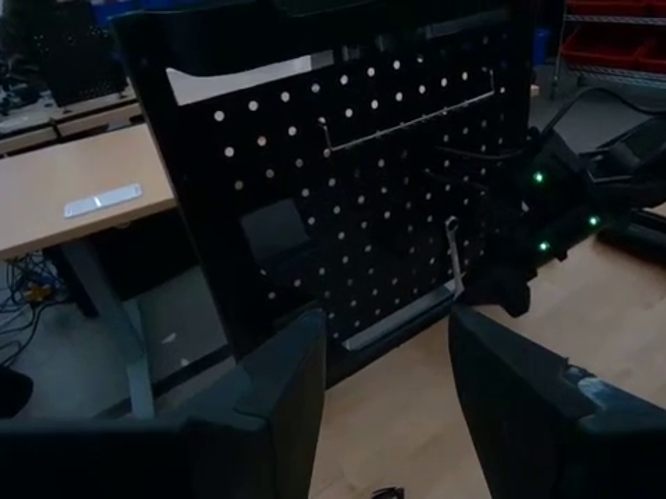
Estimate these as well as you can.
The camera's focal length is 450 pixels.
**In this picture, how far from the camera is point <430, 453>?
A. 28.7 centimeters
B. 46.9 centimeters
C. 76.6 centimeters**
B

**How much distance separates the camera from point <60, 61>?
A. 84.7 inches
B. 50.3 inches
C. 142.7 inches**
A

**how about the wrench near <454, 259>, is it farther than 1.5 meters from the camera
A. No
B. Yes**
A

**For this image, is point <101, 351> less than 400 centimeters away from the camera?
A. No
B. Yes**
B

